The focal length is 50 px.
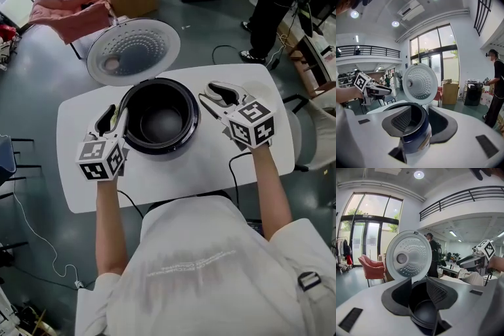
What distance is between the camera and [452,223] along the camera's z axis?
210.6cm

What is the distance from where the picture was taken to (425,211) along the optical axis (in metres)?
2.735

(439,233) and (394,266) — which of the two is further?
(439,233)

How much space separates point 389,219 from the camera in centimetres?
232.9

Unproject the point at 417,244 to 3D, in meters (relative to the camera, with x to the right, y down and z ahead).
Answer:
(-0.014, -0.038, 0.270)

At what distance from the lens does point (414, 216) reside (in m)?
3.008

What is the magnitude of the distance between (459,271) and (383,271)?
8.029ft

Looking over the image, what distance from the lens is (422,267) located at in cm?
30.1

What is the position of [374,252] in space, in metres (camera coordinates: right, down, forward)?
(-2.306, 0.051, 2.132)

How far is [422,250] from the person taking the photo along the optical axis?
29.8 cm

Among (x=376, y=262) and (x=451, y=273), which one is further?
(x=451, y=273)

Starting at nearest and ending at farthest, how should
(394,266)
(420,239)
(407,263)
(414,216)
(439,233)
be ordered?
(394,266), (407,263), (420,239), (414,216), (439,233)

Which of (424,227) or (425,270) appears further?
(424,227)

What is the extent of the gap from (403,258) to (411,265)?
62 mm

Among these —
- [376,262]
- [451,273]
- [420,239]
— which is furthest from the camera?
[451,273]

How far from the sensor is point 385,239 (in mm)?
2439

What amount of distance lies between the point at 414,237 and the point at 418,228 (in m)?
3.233

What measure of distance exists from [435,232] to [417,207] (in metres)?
2.413

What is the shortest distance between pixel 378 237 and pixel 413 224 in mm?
2201

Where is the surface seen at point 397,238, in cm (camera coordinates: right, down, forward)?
(-8.8, -5.3, 19.1)

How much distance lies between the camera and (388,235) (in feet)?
8.197

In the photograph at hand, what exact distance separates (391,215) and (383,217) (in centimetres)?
49.8

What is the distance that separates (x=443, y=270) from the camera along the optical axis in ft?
6.286
